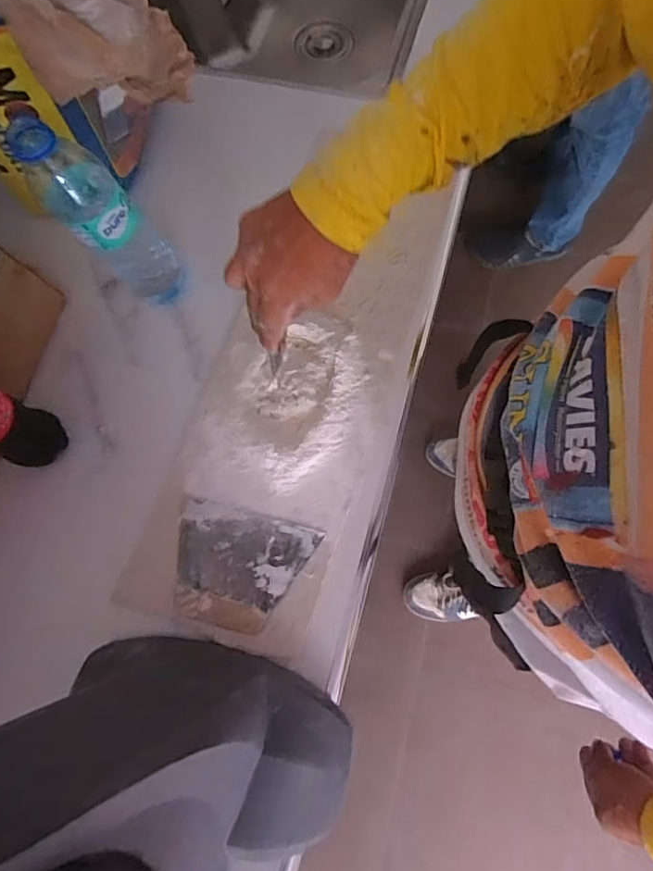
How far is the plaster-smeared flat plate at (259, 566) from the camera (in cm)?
50.2
